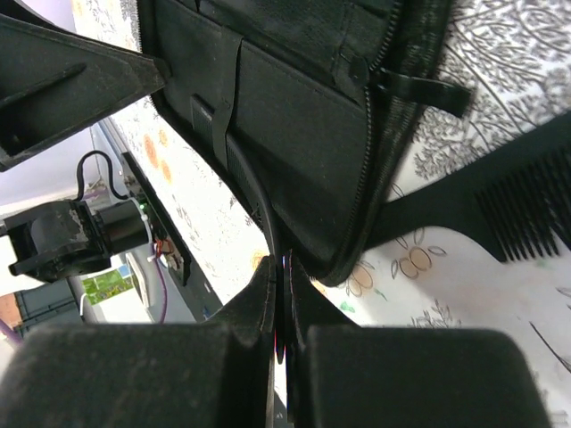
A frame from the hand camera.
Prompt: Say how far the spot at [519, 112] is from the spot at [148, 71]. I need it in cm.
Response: 15.9

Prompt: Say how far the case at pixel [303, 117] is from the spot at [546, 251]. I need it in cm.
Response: 10.0

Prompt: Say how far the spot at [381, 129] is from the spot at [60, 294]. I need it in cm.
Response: 257.2

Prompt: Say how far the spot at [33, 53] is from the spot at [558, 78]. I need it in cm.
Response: 19.5

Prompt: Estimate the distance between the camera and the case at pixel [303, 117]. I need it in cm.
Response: 15.1

